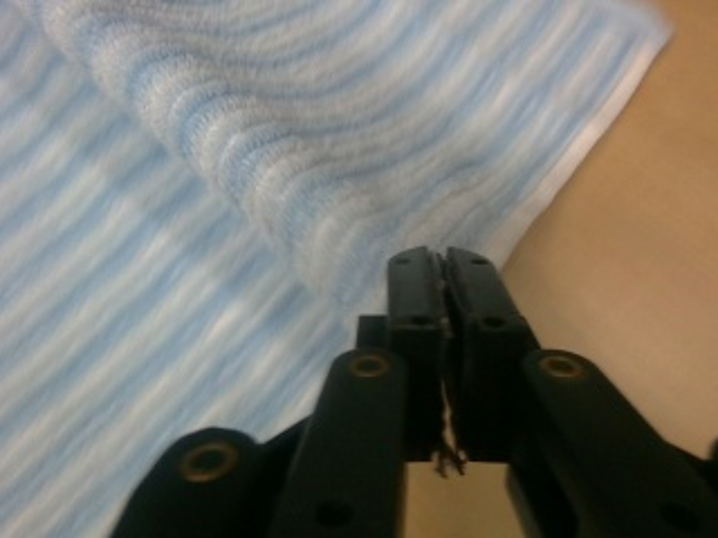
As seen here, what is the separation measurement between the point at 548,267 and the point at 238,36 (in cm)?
14.0

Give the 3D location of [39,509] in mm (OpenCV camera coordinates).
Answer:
(-96, 72, 150)

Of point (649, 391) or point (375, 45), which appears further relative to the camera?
point (375, 45)

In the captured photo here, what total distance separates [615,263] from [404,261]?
0.096m

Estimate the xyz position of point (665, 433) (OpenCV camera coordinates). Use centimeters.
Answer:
(9.6, 5.2, 14.7)

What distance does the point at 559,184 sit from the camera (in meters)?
0.169

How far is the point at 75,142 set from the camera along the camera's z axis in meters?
0.182

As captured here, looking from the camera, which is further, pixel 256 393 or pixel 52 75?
pixel 52 75

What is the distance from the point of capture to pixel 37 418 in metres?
0.157

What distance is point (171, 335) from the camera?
162 mm

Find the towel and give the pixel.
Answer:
(283,144)

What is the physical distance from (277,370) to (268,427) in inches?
0.66

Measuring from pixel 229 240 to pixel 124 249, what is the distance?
3.7 centimetres

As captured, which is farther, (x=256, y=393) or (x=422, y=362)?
(x=256, y=393)

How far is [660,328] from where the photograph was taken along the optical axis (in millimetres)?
155

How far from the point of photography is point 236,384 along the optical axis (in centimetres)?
15.3

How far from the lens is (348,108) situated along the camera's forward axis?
6.93 inches

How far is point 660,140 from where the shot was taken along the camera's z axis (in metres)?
0.171
